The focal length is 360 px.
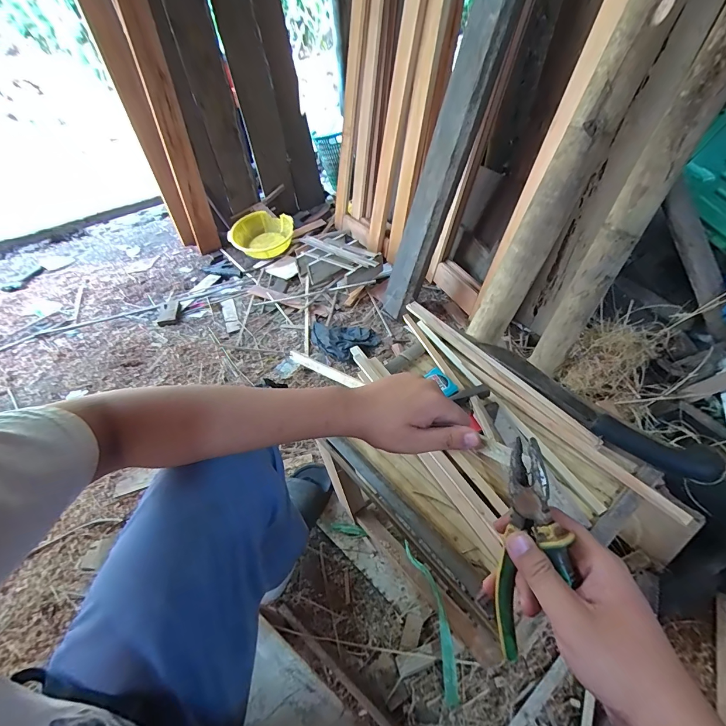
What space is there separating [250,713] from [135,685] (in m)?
0.239

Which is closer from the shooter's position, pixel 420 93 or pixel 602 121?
pixel 602 121

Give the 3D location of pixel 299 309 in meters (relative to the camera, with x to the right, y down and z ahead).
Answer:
(-0.249, -0.209, 1.416)

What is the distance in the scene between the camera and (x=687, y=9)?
0.710m

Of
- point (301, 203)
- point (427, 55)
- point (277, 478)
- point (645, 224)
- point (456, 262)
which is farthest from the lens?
point (301, 203)

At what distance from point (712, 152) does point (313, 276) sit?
1321mm

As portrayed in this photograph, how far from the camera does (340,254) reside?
1534mm

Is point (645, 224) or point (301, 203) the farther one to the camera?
point (301, 203)

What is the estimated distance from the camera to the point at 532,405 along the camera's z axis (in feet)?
1.865

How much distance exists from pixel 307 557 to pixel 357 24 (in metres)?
1.792

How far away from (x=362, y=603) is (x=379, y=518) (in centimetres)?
16.4

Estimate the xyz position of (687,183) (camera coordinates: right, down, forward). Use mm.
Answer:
(957, -530, 1068)

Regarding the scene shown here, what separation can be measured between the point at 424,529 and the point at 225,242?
1888 millimetres

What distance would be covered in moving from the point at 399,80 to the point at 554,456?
4.442 feet

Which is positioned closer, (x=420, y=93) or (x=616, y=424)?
(x=616, y=424)

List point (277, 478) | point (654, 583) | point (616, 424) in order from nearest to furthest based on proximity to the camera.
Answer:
1. point (277, 478)
2. point (616, 424)
3. point (654, 583)

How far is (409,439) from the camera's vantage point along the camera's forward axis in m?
0.346

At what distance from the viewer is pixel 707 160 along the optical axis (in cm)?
103.0

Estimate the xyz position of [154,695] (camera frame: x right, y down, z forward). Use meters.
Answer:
(-0.191, 0.304, 0.332)

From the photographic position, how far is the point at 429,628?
686 millimetres

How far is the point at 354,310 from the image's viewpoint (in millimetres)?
1409

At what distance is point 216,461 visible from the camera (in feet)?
1.288

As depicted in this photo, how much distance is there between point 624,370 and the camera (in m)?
0.893
